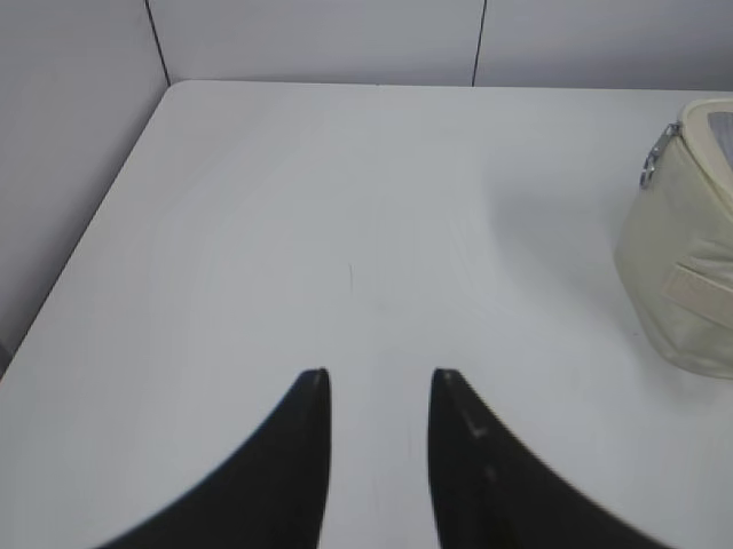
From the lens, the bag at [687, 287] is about 0.37 m away.
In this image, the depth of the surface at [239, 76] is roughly 0.73 m.
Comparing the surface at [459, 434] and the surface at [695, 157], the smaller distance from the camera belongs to the surface at [459, 434].
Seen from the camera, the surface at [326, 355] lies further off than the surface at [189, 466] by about 0.06 m.
